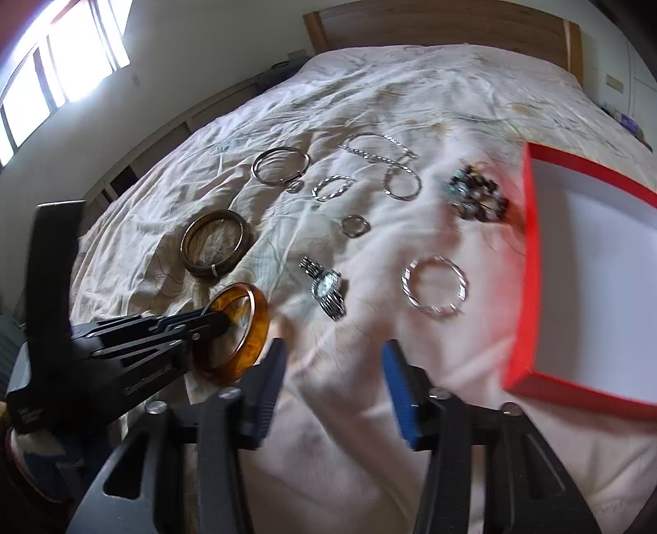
closest to lens, the spot at pixel (408,383) or the spot at pixel (456,225)	the spot at pixel (408,383)
camera depth of the spot at pixel (474,258)	5.9 inches
camera depth of the spot at pixel (277,264)	7.5 inches
farther object (the spot at pixel (538,373) | the spot at pixel (248,142))	the spot at pixel (248,142)
